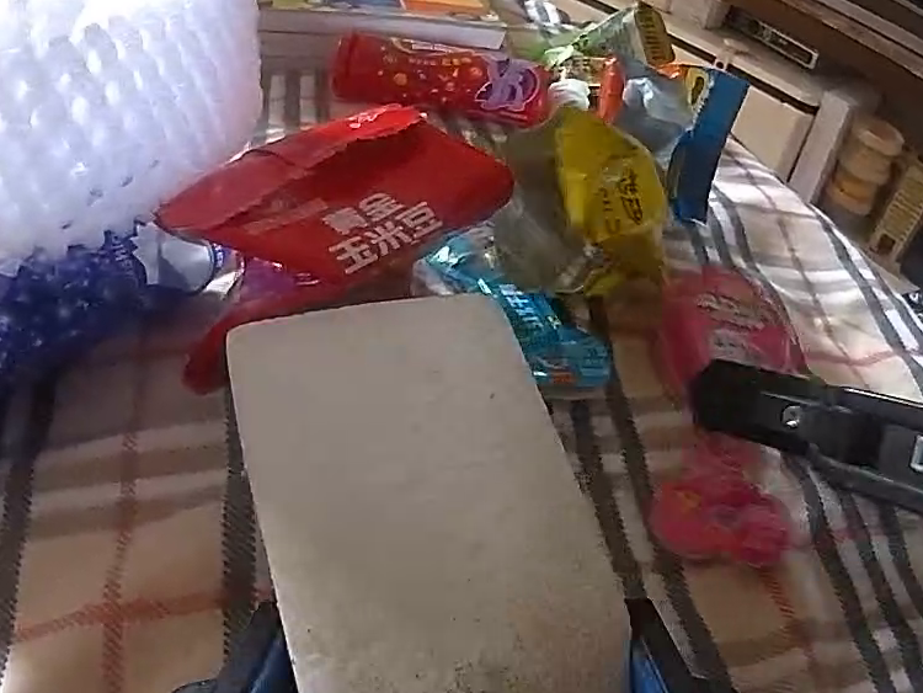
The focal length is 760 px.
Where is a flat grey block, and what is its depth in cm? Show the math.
Pixel: (417, 540)
Opposite edges: (272, 581), (588, 501)
Span in pixels = sqrt((588 - 272)**2 + (581 - 501)**2) = 326 px
Actual span ~ 4.7 cm
Distance from the camera = focal length * actual span / span in pixels = 760 * 4.7 / 326 = 11.0 cm
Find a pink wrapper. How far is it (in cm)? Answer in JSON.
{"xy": [727, 326], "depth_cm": 21.1}
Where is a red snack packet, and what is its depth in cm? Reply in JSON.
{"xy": [337, 207], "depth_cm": 15.6}
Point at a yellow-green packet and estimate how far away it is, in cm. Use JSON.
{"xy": [595, 207], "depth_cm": 18.0}
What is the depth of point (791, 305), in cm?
25.4
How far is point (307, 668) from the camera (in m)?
0.092
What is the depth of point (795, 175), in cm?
109.3
